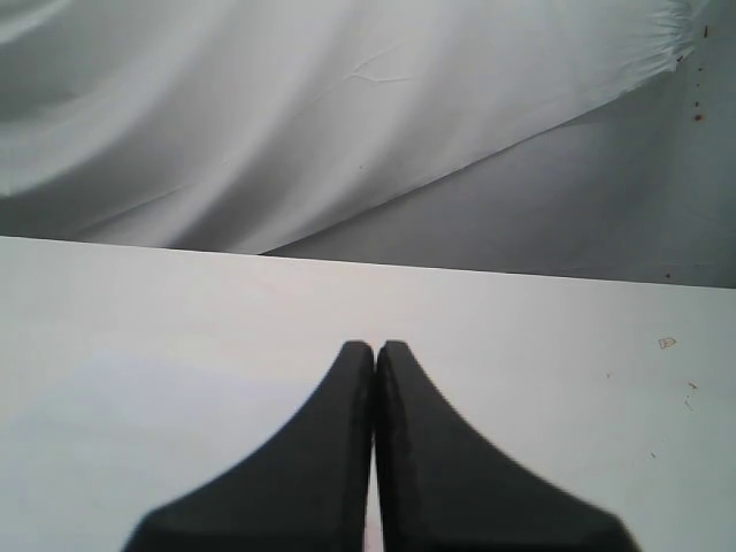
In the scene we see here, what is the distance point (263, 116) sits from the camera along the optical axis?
1.003 metres

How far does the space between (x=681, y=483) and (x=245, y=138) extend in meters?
0.865

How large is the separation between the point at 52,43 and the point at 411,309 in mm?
928

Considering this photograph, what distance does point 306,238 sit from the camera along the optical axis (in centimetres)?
110.0

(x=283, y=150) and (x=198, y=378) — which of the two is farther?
(x=283, y=150)

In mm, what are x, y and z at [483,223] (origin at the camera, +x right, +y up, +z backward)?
(198, 49, -964)

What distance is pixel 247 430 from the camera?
45.3 cm

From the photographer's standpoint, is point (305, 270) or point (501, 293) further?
point (305, 270)

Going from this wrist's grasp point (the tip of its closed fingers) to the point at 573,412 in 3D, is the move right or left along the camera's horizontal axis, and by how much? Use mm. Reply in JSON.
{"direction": "right", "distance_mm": 159}

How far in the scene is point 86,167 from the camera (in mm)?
1176

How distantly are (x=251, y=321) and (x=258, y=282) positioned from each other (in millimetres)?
108

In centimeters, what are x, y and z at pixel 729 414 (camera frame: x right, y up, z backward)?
(27.1, -12.1, -42.8)

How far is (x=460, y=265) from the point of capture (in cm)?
100.7

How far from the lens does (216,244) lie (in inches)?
45.90

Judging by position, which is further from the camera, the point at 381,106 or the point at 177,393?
the point at 381,106

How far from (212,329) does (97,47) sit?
737 millimetres

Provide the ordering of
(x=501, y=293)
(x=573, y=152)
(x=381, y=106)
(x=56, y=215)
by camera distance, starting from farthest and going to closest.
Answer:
1. (x=56, y=215)
2. (x=381, y=106)
3. (x=573, y=152)
4. (x=501, y=293)

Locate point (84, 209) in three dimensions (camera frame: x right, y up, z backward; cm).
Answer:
(-61.5, 9.3, -124.4)

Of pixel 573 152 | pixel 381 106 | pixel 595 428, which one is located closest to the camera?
pixel 595 428

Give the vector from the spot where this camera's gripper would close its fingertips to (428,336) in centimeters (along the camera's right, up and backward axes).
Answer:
(6.0, -5.0, -44.7)

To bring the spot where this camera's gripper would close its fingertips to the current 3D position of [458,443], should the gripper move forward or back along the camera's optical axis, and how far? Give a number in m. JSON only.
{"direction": "back", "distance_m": 0.044}

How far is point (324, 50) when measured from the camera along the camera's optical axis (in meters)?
0.928

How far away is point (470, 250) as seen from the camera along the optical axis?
0.990 metres

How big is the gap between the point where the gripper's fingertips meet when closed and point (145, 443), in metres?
0.390

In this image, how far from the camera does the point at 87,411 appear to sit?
0.493 metres

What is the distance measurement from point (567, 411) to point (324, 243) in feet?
2.293

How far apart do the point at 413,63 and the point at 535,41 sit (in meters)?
0.185
